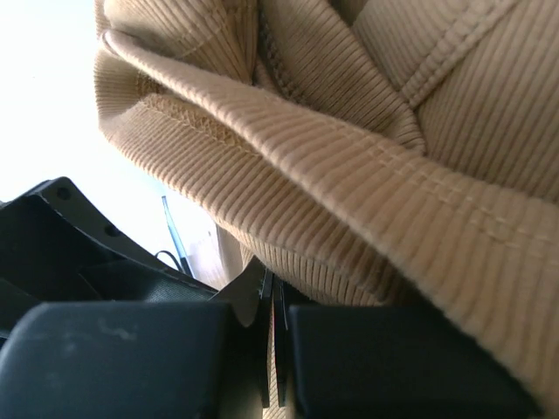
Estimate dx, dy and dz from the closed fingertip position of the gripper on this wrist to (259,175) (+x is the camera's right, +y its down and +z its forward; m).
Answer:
(-0.003, -0.027, -0.060)

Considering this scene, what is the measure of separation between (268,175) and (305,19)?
0.059 m

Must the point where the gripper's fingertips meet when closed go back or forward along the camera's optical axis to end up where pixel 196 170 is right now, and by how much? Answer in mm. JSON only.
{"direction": "back", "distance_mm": 53}

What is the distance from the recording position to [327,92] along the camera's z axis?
0.116 meters

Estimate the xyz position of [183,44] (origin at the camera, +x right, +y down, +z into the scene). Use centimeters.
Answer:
(-3.2, -5.4, 11.3)

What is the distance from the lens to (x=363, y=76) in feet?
0.352

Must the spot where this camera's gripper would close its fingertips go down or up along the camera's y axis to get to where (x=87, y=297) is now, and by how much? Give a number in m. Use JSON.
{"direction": "down", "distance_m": 0.034}

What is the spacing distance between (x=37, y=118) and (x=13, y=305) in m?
0.618

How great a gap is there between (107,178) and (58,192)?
0.618 metres

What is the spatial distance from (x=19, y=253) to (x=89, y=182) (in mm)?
628

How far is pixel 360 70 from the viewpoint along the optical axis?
10.7 centimetres

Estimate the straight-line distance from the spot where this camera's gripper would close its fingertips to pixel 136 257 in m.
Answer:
0.086

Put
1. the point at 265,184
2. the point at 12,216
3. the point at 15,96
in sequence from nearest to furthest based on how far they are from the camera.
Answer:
the point at 265,184 → the point at 12,216 → the point at 15,96

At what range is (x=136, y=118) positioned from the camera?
4.68 inches

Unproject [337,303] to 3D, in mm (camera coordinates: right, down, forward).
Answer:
(15, 24, 88)

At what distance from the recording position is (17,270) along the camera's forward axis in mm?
170

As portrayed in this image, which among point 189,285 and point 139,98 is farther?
point 189,285

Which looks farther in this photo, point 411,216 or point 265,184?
point 265,184

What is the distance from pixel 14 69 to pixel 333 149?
2.339ft

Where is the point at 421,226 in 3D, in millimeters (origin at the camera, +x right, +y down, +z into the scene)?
(27, 3, 66)

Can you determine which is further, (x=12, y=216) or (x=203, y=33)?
(x=12, y=216)

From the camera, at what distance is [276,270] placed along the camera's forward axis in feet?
0.327

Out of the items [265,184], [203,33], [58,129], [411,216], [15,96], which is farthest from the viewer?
[58,129]

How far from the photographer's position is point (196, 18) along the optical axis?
0.108 metres

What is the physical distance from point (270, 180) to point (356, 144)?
23 millimetres

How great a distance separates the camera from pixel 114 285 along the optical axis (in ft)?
0.656

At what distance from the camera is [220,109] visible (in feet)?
0.289
